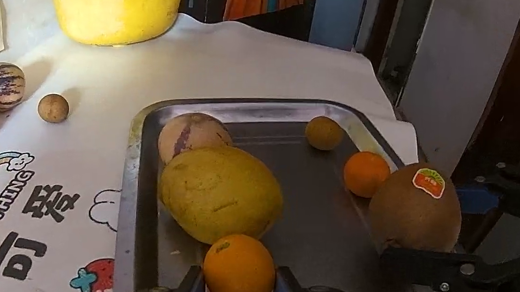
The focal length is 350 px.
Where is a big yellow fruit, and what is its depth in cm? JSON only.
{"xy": [219, 194], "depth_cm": 16.6}
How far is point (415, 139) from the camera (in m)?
0.309
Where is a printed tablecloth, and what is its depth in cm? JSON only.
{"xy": [2, 241], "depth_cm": 17.5}
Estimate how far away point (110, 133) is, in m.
0.269
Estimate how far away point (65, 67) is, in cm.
35.4
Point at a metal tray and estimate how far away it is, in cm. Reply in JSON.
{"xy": [135, 194], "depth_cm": 20.4}
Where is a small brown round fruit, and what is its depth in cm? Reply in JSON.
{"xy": [323, 132], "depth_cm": 26.4}
